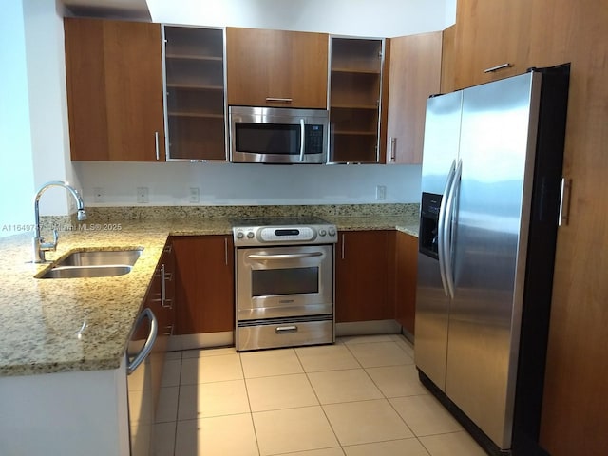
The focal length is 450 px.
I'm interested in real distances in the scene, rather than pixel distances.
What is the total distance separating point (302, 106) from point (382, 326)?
1758 millimetres

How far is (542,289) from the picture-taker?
177 cm

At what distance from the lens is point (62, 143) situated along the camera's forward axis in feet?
9.32

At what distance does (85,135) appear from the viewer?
9.91ft

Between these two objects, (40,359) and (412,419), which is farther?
(412,419)

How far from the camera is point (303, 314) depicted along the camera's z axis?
3188 mm

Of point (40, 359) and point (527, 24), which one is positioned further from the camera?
point (527, 24)

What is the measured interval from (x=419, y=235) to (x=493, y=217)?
687 mm

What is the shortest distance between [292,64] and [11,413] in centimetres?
274

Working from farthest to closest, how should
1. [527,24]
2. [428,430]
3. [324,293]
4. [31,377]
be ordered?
[324,293] > [428,430] > [527,24] > [31,377]

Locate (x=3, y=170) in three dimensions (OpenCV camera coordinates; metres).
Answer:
(-1.94, -0.37, 2.88)

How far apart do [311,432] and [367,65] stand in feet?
8.37

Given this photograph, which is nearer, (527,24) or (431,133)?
(527,24)

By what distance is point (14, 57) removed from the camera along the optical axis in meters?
2.78

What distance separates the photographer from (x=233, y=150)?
316cm

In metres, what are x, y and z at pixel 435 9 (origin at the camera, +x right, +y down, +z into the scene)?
(1.07, -1.78, 3.65)

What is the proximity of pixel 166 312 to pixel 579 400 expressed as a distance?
2.02 meters

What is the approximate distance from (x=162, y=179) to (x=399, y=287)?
1.98 meters

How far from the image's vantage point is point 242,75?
10.3 ft

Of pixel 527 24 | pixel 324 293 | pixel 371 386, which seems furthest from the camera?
pixel 324 293

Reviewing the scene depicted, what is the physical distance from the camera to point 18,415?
3.39 ft

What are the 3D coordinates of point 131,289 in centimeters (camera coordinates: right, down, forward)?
(-61, 22, 159)

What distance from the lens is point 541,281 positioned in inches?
69.4
